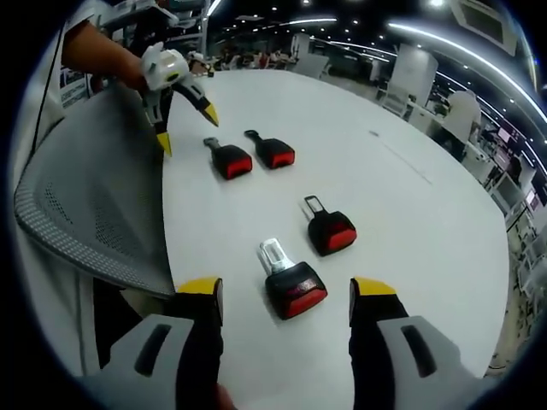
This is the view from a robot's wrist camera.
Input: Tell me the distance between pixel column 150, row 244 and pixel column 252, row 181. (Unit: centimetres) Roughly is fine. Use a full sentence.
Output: The distance separating pixel column 150, row 244 and pixel column 252, row 181 is roughly 19 cm.
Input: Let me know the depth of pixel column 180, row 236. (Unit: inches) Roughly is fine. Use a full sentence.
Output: The depth of pixel column 180, row 236 is 8 in.
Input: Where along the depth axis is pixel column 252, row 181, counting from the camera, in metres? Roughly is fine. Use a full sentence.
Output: Pixel column 252, row 181 is at a depth of 0.30 m.
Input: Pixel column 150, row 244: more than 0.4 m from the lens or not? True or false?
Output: False
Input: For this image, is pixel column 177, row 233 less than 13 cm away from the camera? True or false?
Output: False
